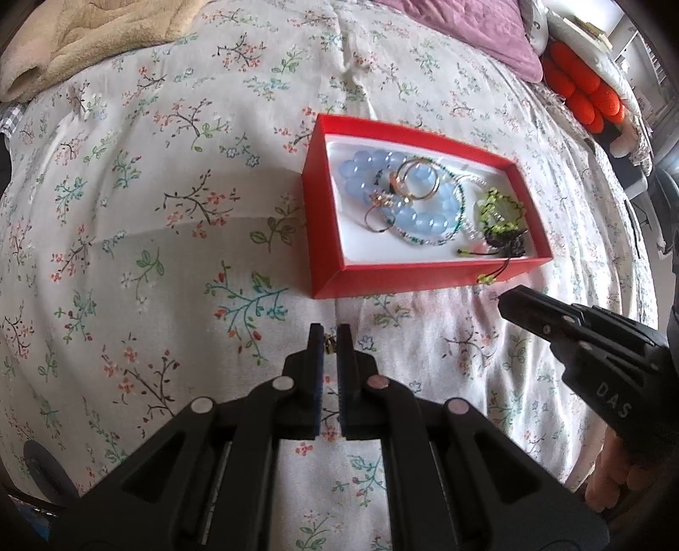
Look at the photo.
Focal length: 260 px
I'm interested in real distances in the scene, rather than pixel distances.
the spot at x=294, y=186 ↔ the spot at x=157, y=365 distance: 14.3 centimetres
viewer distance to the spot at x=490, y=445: 5.0 centimetres
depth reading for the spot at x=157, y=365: 11.9 centimetres
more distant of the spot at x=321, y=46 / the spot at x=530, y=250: The spot at x=321, y=46
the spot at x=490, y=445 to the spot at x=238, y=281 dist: 13.6 centimetres
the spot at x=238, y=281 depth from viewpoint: 13.9 centimetres
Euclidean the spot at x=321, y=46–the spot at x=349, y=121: 17.6 centimetres
